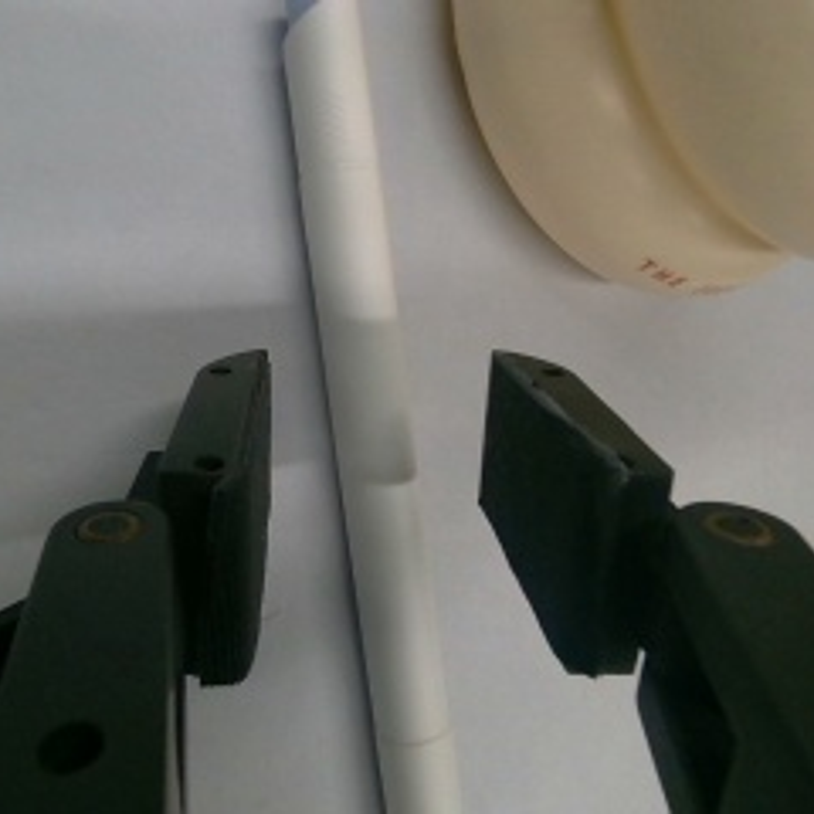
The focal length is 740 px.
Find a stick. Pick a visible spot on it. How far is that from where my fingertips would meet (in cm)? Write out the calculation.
Where the fingertips would meet: at (396, 449), depth ≈ 11.2 cm
Stick: at (367, 422), depth ≈ 11.3 cm
Forward = object depth - fingertip depth = 11.3 - 11.2 = 0.1 cm
Right of the fingertips ≈ -0.4 cm
Down from the fingertips ≈ -0.4 cm
Distance = √(forward² + right² + down²) = √(0.1² + (-0.4)² + (-0.4)²) = 0.6 cm
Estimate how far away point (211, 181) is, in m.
0.11
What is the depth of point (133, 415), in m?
0.10
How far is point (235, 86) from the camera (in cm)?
11.2
